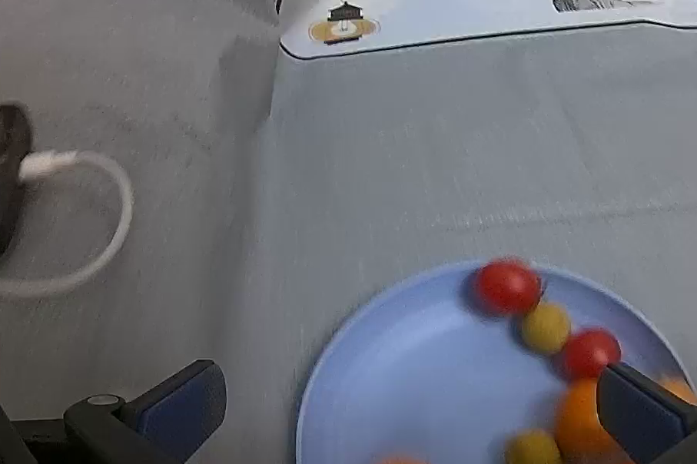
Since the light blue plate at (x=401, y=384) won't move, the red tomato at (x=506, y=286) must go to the left in the image to meet it.
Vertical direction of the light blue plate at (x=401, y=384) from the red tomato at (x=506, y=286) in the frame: down
